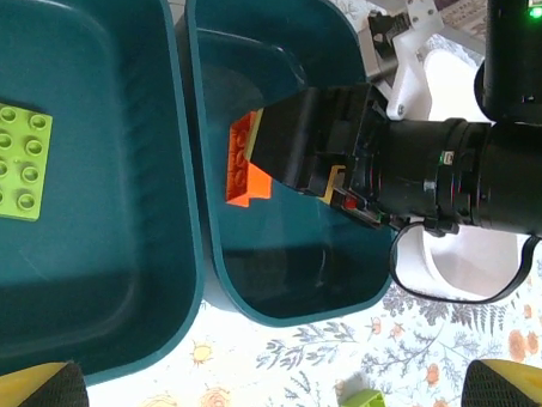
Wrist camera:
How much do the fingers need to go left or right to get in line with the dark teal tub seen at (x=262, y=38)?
Left by 0.5 centimetres
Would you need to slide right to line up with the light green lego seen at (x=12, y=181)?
No
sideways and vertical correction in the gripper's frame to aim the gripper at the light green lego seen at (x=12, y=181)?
Left by 14.4 centimetres; down by 2.6 centimetres
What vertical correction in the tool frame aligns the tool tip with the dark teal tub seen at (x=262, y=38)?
Up by 3.2 centimetres
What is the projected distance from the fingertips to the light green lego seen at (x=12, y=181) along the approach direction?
17.1 centimetres
